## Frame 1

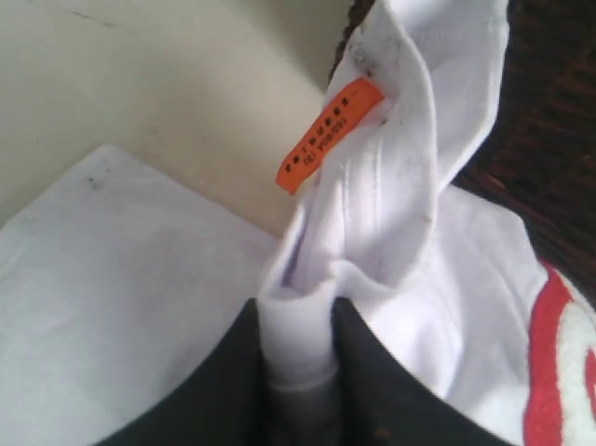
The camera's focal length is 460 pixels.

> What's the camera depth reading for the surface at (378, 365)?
approx. 8.4 cm
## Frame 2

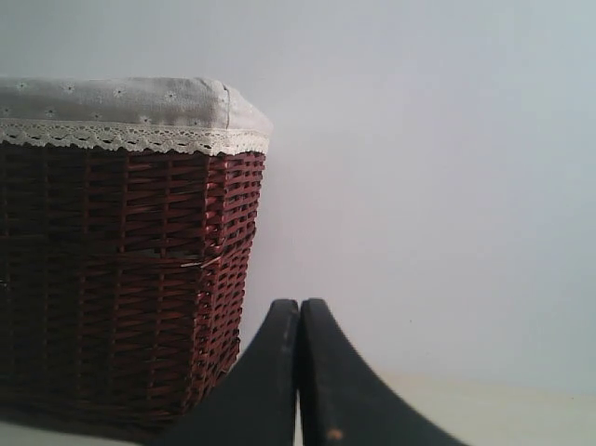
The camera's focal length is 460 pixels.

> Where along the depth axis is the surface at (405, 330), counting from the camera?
approx. 67.5 cm
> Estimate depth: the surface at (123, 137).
approx. 42.1 cm
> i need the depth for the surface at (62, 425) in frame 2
approx. 49.4 cm
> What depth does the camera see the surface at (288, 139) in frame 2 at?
approx. 63.6 cm
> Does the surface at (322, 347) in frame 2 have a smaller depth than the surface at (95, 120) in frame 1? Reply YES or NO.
YES
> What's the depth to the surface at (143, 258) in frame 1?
approx. 26.1 cm
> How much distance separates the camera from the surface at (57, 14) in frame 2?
approx. 62.2 cm
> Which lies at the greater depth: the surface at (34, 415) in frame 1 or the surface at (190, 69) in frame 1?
the surface at (190, 69) in frame 1
